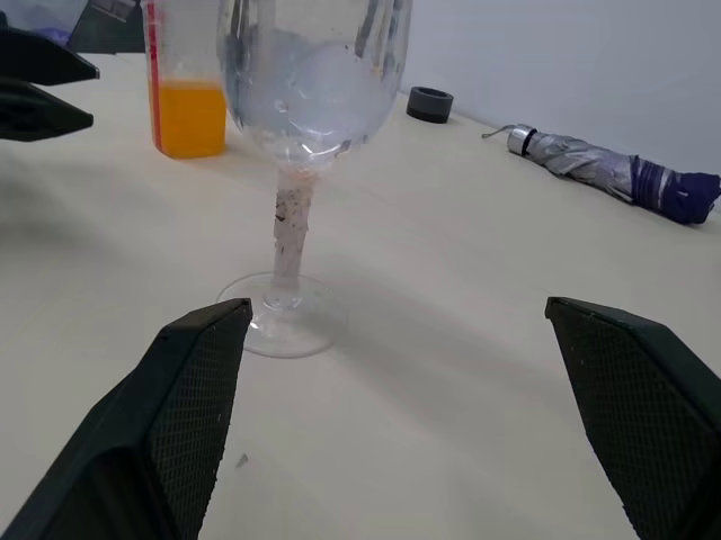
Taking depth into account, what's the distance between the spot at pixel (x=273, y=16) and the spot at pixel (x=346, y=523), in cm? A rough figure will do.
=> Best guess: 17 centimetres.
How far apart, point to point, are the spot at pixel (x=153, y=514) and the spot at pixel (x=267, y=91), in cm? A rough figure will do.
=> roughly 14 centimetres
Answer this for the image: the spot at pixel (x=640, y=459) closer to the camera than the spot at pixel (x=346, y=523)? Write 1 for yes and 0 for no.
=> 1
